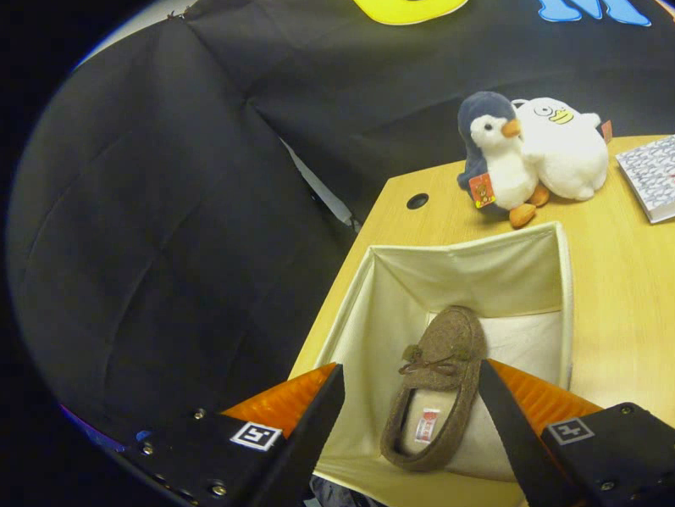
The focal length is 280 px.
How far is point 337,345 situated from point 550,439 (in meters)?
0.211

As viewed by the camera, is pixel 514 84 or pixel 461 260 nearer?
pixel 461 260

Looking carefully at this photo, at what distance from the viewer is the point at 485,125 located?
0.991 ft

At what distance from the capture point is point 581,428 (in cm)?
4.3

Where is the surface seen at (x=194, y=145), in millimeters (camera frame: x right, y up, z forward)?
(-454, 358, 697)

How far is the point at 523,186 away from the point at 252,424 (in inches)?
17.73

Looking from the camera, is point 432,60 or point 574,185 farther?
point 432,60

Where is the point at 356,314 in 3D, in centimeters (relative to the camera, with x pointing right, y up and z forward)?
(1.6, -6.8, 26.5)

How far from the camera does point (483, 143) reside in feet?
1.071

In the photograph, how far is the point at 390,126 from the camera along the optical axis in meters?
0.719

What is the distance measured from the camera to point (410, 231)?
0.576 m

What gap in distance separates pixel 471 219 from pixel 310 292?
0.645 m

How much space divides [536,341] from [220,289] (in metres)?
0.790

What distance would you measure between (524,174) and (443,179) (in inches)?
12.14

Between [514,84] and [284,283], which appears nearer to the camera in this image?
[514,84]

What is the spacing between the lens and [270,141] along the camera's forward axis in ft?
2.825

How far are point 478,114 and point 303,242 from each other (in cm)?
73.8

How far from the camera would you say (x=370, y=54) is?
0.553 m

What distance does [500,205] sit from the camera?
1.245ft

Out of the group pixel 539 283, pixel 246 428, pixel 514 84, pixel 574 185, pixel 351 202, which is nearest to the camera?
pixel 246 428

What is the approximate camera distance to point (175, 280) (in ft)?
2.231

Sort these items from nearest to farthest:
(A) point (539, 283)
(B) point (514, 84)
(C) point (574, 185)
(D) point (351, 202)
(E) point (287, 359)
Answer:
1. (A) point (539, 283)
2. (C) point (574, 185)
3. (B) point (514, 84)
4. (E) point (287, 359)
5. (D) point (351, 202)

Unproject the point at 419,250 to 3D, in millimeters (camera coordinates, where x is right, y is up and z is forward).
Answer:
(77, 3, 254)
